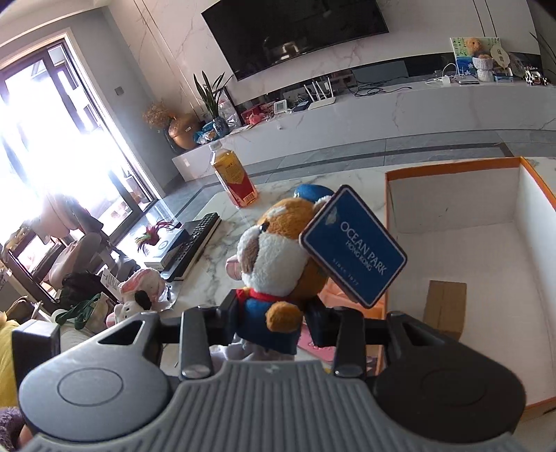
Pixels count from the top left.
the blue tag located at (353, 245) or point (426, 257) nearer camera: the blue tag located at (353, 245)
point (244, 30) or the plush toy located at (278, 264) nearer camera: the plush toy located at (278, 264)
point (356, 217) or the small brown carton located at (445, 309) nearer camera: point (356, 217)
